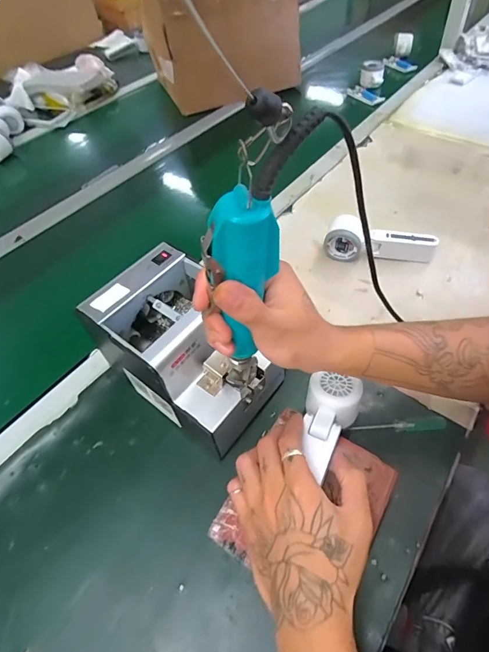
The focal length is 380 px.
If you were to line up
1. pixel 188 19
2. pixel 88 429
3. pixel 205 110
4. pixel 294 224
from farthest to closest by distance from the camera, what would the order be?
pixel 205 110 > pixel 188 19 > pixel 294 224 > pixel 88 429

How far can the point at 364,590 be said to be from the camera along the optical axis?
1.218 feet

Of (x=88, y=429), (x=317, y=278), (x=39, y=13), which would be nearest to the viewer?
(x=88, y=429)

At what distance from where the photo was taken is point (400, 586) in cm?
35.9

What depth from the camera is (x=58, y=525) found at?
0.430 m

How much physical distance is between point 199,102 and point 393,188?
0.591 meters

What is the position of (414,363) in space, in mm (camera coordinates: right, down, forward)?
(153, 33, 341)

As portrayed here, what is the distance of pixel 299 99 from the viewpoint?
3.446 feet

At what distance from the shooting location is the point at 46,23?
1510 millimetres

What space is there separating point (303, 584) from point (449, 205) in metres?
0.648

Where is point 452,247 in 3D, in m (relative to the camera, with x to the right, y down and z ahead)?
(0.335, -0.127, 0.590)

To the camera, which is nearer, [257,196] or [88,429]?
[257,196]

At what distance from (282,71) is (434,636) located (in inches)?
45.40

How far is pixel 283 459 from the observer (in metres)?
0.342

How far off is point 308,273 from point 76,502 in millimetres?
416

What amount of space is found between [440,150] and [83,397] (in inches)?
32.31

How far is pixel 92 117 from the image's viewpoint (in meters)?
1.077

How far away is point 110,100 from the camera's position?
1.093 meters

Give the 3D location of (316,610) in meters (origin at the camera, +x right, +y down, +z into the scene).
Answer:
(0.052, 0.201, 0.288)

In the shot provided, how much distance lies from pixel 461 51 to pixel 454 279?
906mm

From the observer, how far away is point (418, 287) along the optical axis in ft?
1.825

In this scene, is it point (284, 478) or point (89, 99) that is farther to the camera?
point (89, 99)

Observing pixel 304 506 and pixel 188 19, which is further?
pixel 188 19
